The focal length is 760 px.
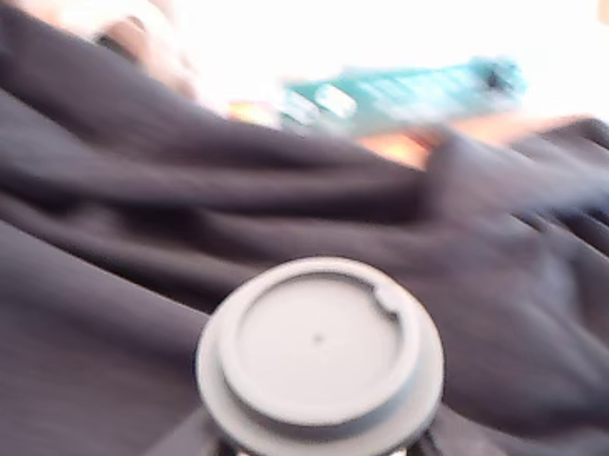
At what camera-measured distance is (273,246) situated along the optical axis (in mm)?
317

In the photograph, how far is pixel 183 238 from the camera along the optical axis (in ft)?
1.07

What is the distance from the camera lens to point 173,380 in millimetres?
263

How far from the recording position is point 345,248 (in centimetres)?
31.7

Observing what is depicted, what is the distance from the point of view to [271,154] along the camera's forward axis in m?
0.35

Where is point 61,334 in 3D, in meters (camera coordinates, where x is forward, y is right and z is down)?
(0.262, -0.085, 0.037)

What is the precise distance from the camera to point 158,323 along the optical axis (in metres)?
0.27

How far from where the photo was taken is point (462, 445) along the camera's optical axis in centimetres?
10.4

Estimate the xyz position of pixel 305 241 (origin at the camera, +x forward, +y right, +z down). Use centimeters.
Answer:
(31.9, 0.0, 0.6)

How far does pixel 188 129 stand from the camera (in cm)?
34.2

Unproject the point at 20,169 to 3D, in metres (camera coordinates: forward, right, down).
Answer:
(0.301, -0.113, -0.023)

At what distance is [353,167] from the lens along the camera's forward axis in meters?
0.36
